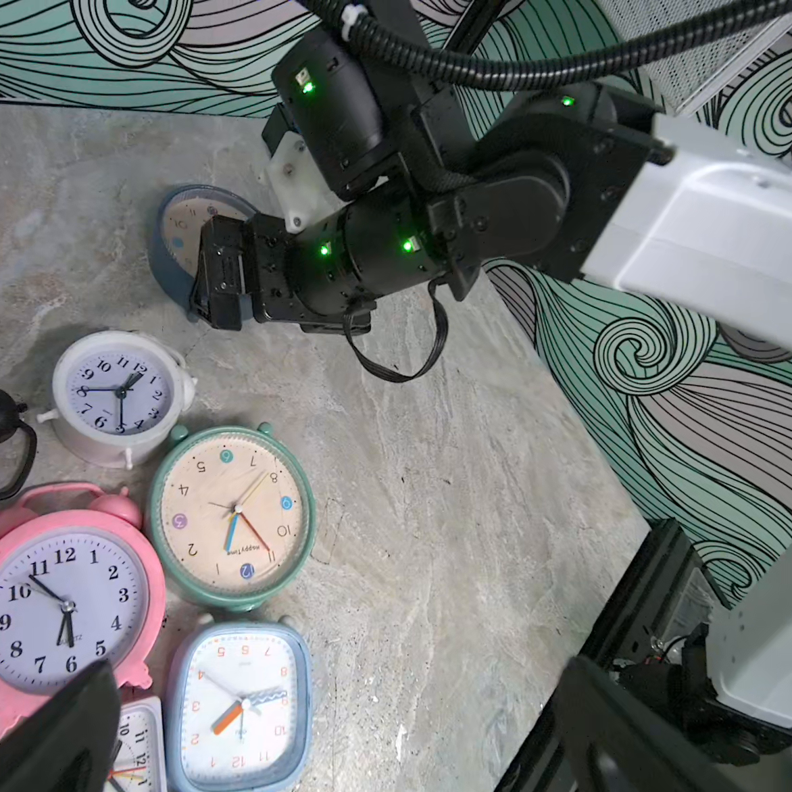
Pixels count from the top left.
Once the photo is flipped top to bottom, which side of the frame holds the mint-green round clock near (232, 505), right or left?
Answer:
Left
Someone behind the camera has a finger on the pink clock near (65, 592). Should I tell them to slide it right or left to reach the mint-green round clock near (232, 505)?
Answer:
Right
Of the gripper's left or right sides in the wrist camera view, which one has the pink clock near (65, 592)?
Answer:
Left
